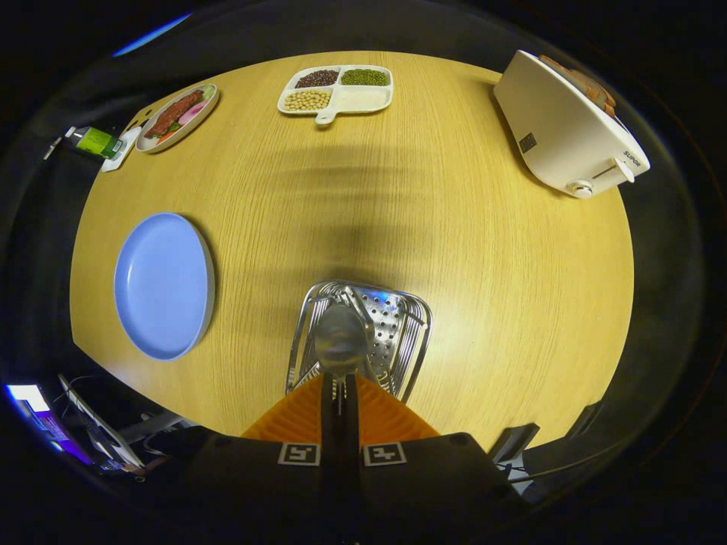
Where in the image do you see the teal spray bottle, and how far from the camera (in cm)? I don't see the teal spray bottle anywhere in the frame.
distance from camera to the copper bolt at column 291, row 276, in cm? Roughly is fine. This image doesn't seem to have a copper bolt in it.
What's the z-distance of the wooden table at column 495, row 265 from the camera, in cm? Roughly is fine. 23 centimeters
